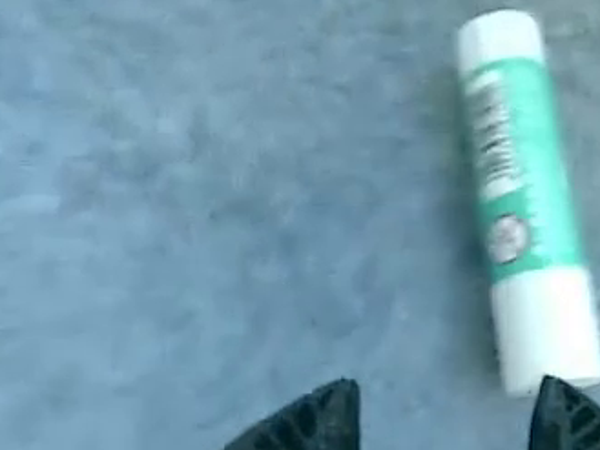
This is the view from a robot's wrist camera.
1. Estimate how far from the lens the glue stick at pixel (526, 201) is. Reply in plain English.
The glue stick at pixel (526, 201) has a depth from the camera of 16.1 cm.
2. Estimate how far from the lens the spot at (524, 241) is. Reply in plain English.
The spot at (524, 241) has a depth from the camera of 15.8 cm.
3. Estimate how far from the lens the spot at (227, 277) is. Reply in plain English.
The spot at (227, 277) has a depth from the camera of 18.1 cm.
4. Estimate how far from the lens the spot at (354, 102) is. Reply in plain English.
The spot at (354, 102) has a depth from the camera of 19.3 cm.
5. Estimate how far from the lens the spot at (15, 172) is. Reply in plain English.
The spot at (15, 172) has a depth from the camera of 19.6 cm.
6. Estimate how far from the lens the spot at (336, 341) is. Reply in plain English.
The spot at (336, 341) has a depth from the camera of 17.3 cm.
